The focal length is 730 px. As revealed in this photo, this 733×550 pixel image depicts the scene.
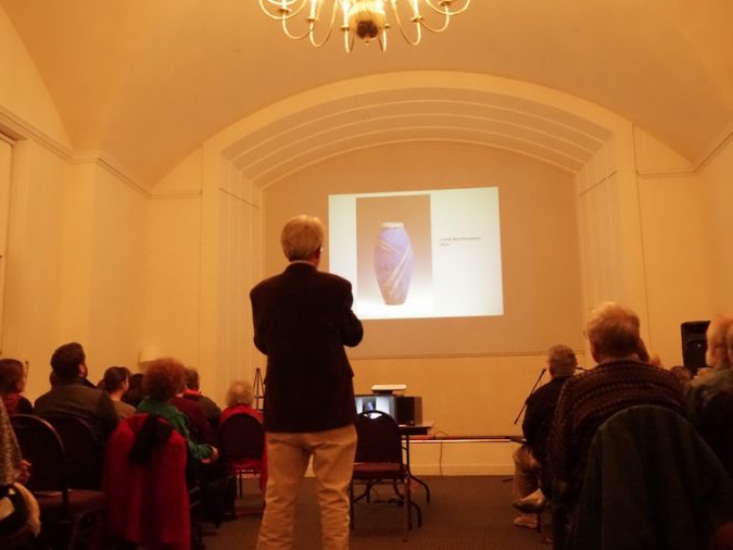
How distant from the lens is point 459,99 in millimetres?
8757

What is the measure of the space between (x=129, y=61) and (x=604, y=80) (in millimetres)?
4730

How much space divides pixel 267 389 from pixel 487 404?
265 inches

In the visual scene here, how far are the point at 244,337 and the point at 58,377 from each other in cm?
579

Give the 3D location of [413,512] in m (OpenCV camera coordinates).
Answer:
(0.35, 1.77, 5.45)

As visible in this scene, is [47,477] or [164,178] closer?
[47,477]

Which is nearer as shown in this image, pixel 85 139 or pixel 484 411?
pixel 85 139

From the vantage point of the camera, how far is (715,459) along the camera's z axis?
1944 millimetres

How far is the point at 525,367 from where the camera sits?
8.95 metres

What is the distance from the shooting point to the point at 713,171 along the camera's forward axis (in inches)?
291

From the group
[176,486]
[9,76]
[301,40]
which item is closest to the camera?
[176,486]

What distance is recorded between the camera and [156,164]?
8285 millimetres

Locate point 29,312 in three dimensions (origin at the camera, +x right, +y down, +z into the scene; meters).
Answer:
(-2.92, 0.33, 6.38)

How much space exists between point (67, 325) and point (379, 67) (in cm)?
441

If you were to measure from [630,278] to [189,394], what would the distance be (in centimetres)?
502

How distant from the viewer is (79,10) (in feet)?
19.9

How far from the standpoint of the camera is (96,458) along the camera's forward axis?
3.21m

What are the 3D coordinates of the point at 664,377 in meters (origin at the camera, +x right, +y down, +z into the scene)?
(0.89, 0.31, 2.18)

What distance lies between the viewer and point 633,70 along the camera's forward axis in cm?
715

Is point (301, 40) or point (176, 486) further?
point (301, 40)

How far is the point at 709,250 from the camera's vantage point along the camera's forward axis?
7.67 m

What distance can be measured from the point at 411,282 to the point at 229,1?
4.00 m

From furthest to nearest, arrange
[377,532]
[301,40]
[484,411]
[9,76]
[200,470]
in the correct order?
[484,411] > [301,40] > [9,76] > [377,532] > [200,470]
